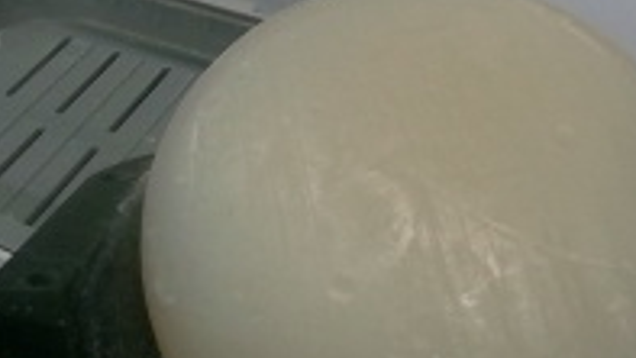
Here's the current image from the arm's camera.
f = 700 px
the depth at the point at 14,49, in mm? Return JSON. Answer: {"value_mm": 196}
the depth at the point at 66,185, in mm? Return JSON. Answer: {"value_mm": 166}
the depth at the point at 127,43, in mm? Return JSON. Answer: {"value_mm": 195}
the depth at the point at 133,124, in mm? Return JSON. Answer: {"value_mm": 178}
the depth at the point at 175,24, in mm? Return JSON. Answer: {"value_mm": 189}
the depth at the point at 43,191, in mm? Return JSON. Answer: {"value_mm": 165}
